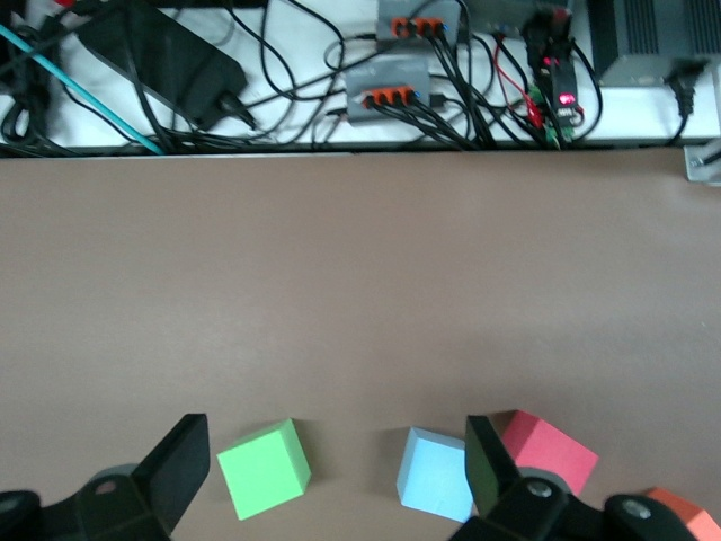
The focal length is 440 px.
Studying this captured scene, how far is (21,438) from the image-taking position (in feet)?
1.467

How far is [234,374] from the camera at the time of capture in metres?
0.458

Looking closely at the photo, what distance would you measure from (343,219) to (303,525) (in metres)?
0.320

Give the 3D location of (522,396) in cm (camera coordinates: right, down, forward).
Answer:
(16.6, 12.6, 45.6)

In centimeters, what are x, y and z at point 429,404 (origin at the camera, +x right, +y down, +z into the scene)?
(6.8, 13.4, 45.4)

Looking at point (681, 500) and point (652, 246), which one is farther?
point (652, 246)

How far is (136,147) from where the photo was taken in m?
0.512

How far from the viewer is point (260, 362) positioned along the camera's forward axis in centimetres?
46.0

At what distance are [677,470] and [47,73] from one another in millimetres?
830

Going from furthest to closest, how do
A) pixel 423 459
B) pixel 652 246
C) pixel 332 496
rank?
1. pixel 652 246
2. pixel 332 496
3. pixel 423 459

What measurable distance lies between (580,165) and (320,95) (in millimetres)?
311

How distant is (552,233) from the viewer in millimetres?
482

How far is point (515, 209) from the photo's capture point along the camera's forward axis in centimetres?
48.7

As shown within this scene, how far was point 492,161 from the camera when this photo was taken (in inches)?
19.50

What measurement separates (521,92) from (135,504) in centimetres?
54.9

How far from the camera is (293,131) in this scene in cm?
50.9

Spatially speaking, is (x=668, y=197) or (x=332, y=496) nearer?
(x=332, y=496)
